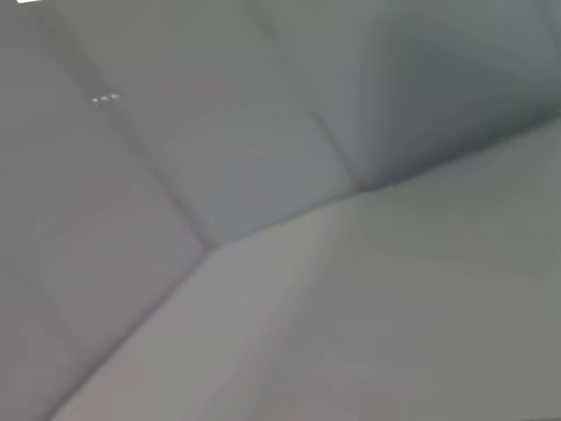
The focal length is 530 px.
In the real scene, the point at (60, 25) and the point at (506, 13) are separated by 0.809 metres, point to point.
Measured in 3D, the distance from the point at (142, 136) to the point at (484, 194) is 0.710 metres.
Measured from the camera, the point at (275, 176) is 1.061 metres away.
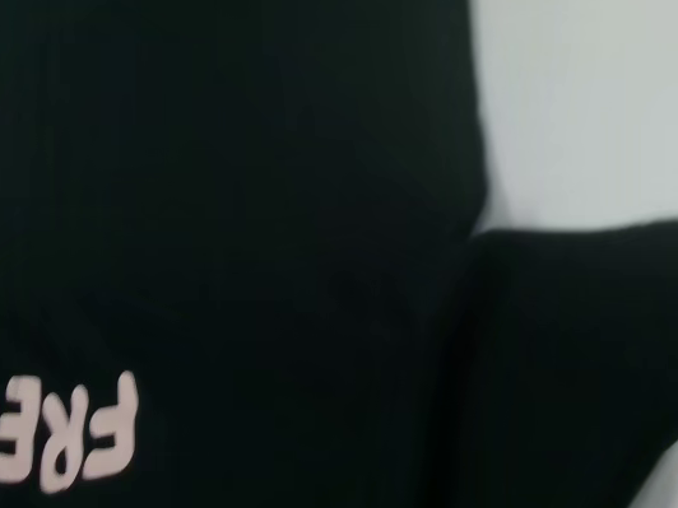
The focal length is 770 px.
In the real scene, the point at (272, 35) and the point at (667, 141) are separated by 0.198 metres, point to point.
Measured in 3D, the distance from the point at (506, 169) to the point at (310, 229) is 0.090 metres.
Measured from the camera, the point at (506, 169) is 0.279 metres away.
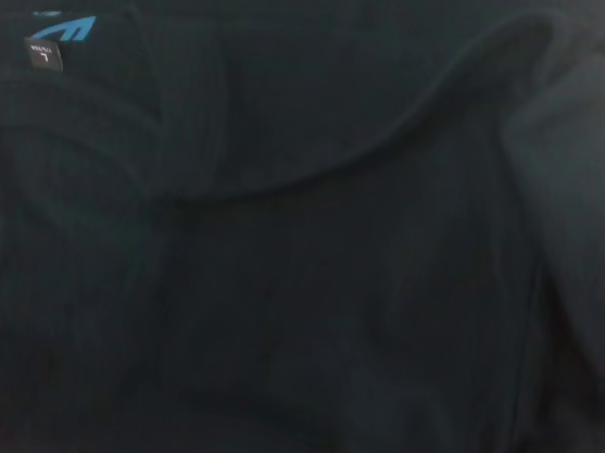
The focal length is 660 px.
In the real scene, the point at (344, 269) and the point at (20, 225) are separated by 0.156 metres, point to point.
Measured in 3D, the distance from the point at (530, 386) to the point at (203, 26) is 0.216 metres.
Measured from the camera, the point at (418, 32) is 0.271 metres away.
